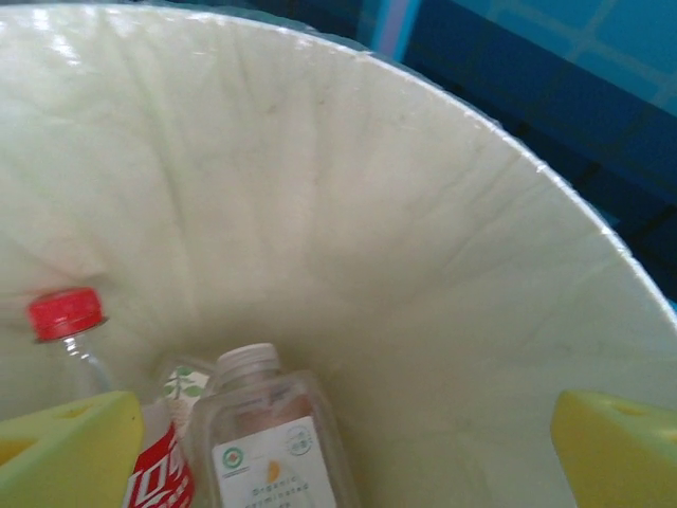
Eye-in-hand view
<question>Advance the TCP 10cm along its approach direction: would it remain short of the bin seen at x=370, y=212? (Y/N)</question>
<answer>N</answer>
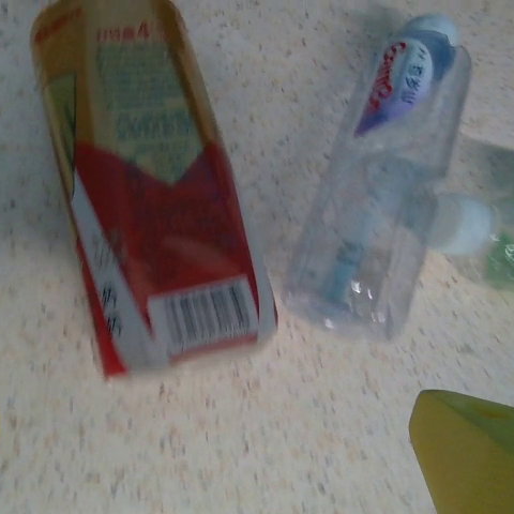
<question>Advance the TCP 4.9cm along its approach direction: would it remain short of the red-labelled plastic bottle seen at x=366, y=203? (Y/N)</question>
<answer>Y</answer>
